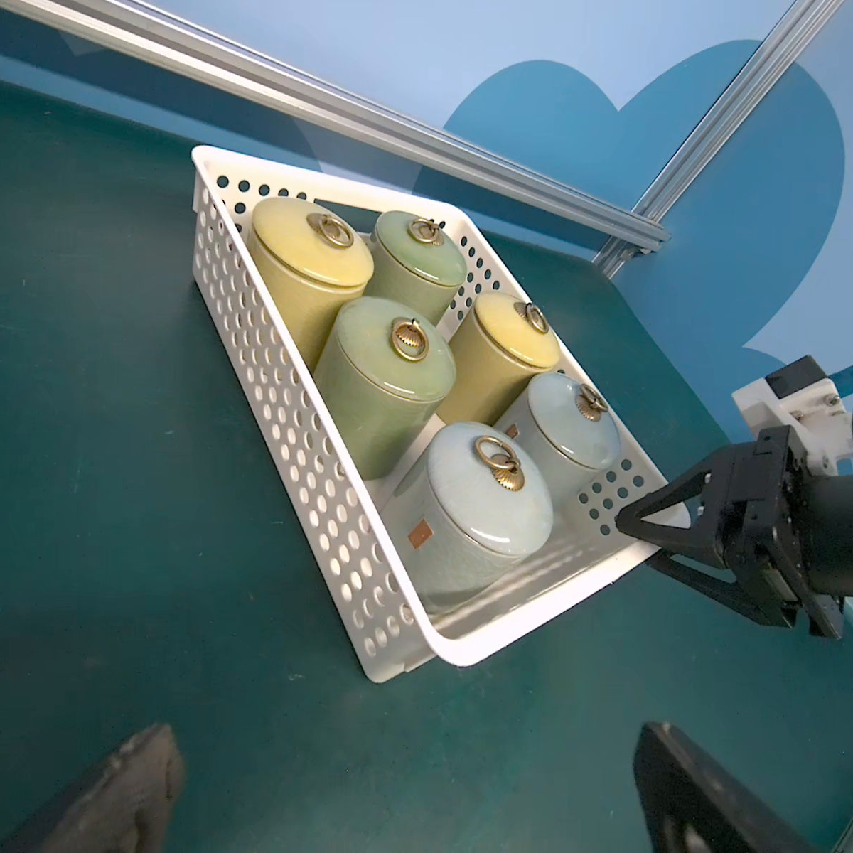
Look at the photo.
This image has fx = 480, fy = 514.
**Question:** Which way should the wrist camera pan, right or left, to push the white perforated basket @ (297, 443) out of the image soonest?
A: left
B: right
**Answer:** B

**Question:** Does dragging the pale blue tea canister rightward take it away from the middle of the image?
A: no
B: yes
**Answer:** B

